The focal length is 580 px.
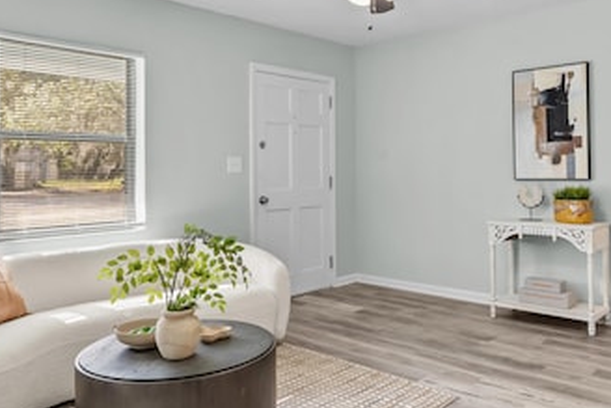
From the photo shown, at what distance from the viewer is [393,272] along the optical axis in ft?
18.8

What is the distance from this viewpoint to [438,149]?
5.28 m

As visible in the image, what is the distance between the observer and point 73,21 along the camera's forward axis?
156 inches

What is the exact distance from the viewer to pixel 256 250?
426cm

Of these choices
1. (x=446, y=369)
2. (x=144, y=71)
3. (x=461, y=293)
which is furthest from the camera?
(x=461, y=293)

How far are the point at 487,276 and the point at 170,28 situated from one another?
129 inches

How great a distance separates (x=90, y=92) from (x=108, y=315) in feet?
5.40

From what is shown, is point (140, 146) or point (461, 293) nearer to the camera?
point (140, 146)

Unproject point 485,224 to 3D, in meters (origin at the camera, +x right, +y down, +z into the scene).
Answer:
(1.57, 0.17, 4.97)

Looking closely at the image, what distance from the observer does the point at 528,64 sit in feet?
15.0

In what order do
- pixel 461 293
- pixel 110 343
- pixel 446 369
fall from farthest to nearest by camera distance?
pixel 461 293
pixel 446 369
pixel 110 343

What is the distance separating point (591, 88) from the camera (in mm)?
4223

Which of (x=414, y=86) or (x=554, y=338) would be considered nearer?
(x=554, y=338)

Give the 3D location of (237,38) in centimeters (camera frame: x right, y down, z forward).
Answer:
(-56, -140, 490)

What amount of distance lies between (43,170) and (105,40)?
98cm

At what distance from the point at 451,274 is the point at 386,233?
32.1 inches

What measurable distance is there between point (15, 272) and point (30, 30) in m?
1.50

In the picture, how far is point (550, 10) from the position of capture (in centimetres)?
439

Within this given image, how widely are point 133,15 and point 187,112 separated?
0.80m

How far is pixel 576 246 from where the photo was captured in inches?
164

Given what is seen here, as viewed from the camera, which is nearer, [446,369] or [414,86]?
[446,369]

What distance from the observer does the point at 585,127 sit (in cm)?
427

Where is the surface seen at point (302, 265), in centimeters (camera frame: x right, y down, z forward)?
(0, 56, 556)
